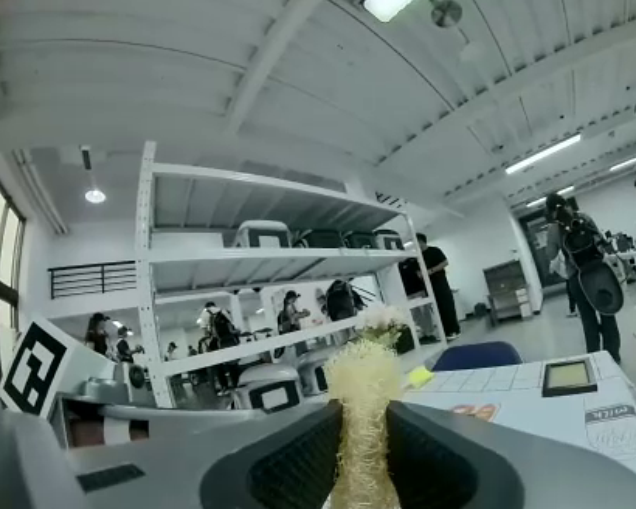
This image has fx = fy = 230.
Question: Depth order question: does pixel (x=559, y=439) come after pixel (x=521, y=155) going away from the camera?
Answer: No

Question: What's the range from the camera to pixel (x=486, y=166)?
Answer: 331 centimetres

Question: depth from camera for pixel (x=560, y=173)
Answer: 300 centimetres

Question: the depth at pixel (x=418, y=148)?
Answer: 264 centimetres

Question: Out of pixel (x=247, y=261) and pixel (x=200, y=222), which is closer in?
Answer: Pixel (x=247, y=261)

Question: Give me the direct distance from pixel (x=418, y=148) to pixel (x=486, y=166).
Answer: 176 centimetres

